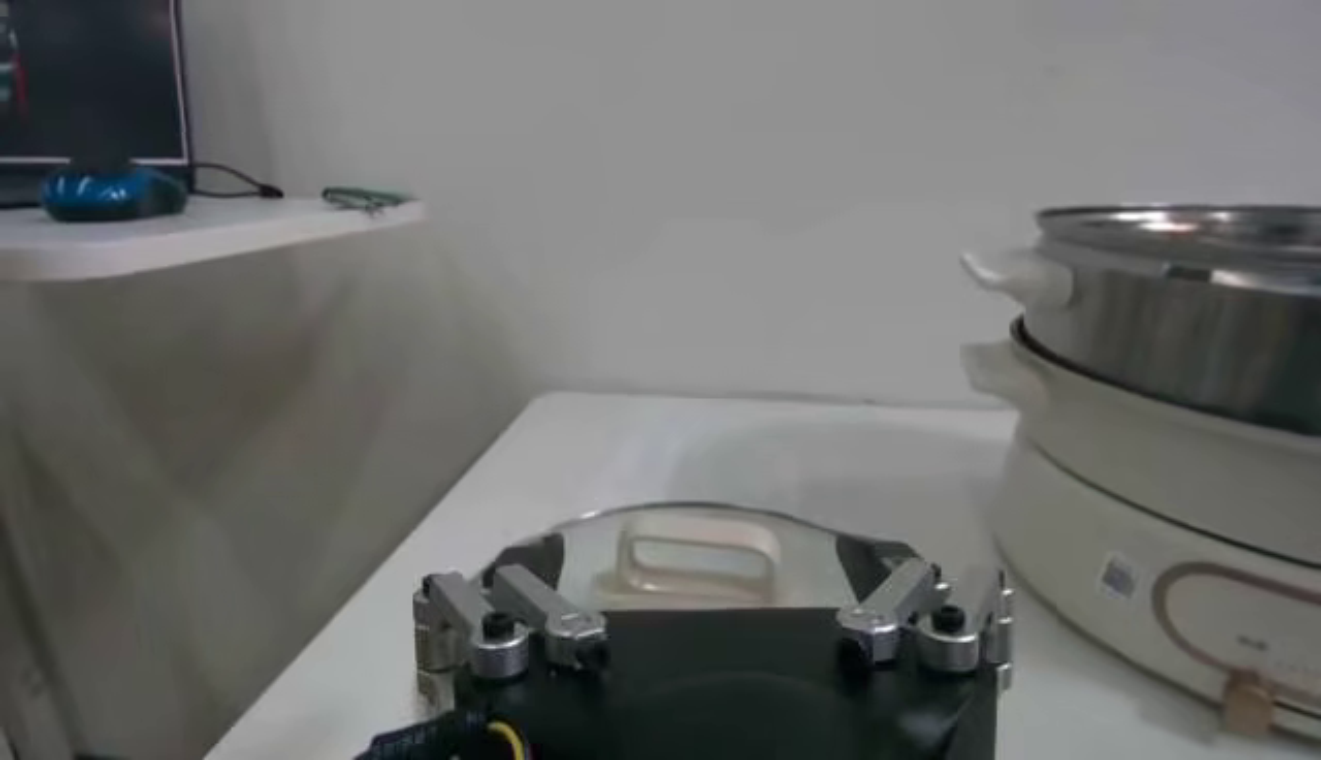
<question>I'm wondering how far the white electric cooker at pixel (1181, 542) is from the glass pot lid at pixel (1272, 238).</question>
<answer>Estimated: 28.1 cm.</answer>
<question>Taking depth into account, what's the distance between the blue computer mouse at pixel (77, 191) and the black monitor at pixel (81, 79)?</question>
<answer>I'd say 36.4 cm.</answer>
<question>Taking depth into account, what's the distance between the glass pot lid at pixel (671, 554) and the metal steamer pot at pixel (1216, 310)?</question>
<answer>Looks like 27.1 cm.</answer>
